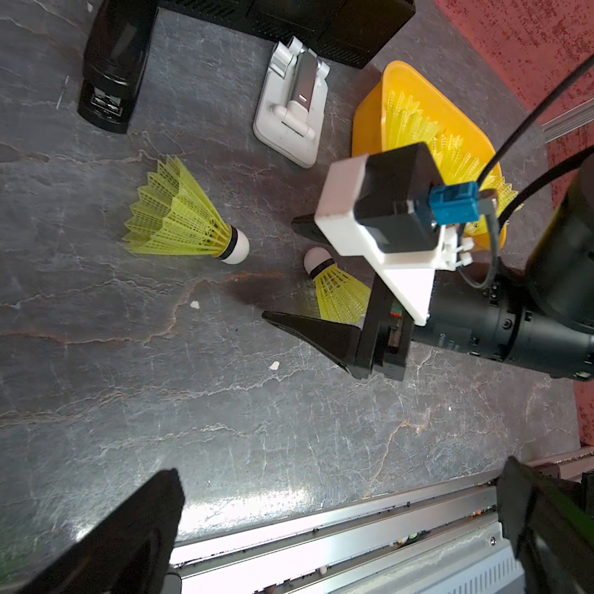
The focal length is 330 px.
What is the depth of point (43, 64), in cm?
21.5
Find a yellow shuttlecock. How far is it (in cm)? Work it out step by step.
Pixel: (176, 223)
Opposite edges: (151, 254), (210, 201)
Apparent size = sqrt((210 - 151)**2 + (254 - 201)**2) = 79 px
True size ~ 4.9 cm
Depth = focal length * true size / apparent size = 330 * 4.9 / 79 = 20.5 cm
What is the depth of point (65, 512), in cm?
18.9
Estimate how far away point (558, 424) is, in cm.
62.6
